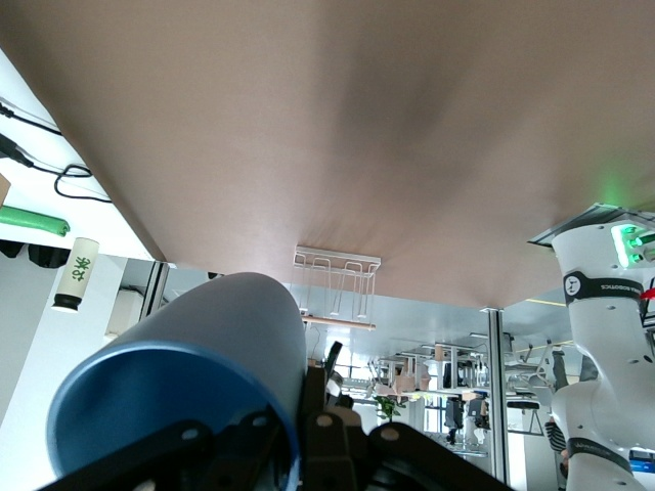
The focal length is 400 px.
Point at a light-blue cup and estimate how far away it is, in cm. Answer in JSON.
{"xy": [219, 355], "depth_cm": 11.6}
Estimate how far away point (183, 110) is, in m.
0.582
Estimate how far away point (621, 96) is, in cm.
47.4
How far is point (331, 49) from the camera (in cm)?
45.5
